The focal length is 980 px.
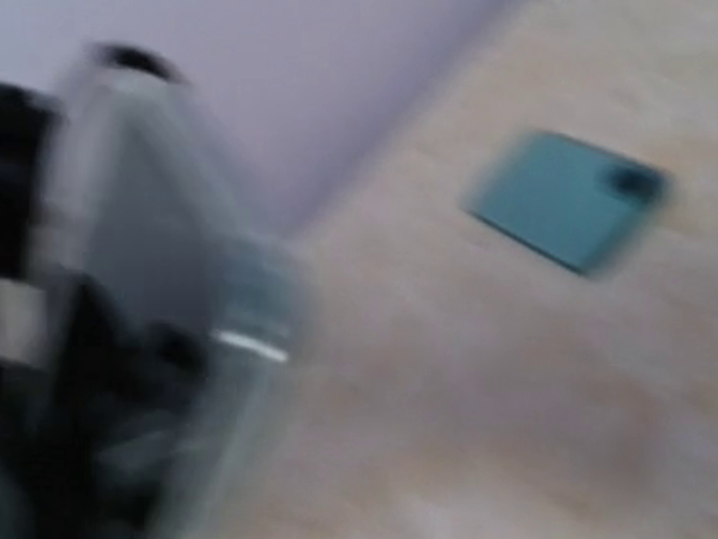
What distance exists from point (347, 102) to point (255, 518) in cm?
38.8

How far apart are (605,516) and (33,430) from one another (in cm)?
25.7

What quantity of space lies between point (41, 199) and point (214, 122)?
1.704 ft

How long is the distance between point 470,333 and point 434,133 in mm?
246

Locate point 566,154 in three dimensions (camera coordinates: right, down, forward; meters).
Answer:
(0.126, -0.070, 0.590)

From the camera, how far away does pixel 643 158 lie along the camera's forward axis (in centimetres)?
54.4

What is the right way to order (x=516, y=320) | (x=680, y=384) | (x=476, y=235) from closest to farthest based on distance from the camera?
(x=680, y=384) < (x=516, y=320) < (x=476, y=235)

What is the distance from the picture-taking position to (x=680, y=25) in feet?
2.002

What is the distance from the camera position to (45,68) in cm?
71.8

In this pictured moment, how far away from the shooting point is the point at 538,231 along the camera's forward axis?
21.91 inches

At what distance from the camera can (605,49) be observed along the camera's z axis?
656 millimetres

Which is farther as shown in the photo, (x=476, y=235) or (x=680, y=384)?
(x=476, y=235)

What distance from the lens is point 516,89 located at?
70.5 centimetres

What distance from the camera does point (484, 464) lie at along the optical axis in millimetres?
467

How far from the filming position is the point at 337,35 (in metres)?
0.805

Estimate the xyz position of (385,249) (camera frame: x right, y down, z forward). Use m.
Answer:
(0.019, -0.014, 0.677)

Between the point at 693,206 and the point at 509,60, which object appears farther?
the point at 509,60

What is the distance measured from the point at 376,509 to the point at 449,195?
0.809 ft

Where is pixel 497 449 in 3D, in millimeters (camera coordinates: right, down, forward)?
(67, 87, 467)

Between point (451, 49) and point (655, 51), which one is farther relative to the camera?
point (451, 49)

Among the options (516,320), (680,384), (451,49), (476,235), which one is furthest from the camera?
(451,49)

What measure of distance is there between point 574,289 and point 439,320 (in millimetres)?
95

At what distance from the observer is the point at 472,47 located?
857 mm
